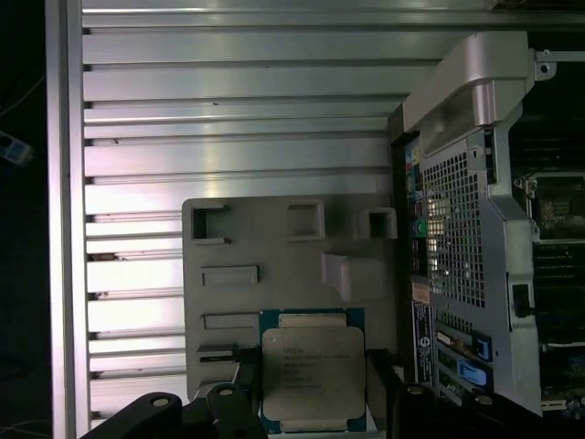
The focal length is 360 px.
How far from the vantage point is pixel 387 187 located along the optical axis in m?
0.386

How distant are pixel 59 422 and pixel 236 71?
0.399 m

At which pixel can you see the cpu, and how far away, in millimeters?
(312, 376), 145 millimeters

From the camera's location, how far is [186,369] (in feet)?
1.181

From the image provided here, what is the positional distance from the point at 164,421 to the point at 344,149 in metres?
0.332

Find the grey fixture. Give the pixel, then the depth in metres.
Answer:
[274,242], 0.371 metres

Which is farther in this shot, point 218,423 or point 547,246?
point 547,246

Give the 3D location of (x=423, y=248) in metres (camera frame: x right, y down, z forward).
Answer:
(0.123, 0.023, 0.338)

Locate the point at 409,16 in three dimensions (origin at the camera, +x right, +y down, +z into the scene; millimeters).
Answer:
(129, -229, 397)

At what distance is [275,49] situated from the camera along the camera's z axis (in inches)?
15.23

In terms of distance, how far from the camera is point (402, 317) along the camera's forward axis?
1.218 feet

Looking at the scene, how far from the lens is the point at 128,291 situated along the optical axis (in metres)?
0.368

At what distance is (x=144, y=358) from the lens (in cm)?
36.6

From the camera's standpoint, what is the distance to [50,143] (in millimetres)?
368

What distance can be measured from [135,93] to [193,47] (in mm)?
78

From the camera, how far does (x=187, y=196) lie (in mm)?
375

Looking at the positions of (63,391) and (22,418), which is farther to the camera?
(22,418)

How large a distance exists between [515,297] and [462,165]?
9.9 cm

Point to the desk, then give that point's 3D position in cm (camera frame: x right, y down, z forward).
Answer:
(228, 109), at (-6.7, -12.1, 38.1)

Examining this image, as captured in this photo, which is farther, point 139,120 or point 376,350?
point 139,120
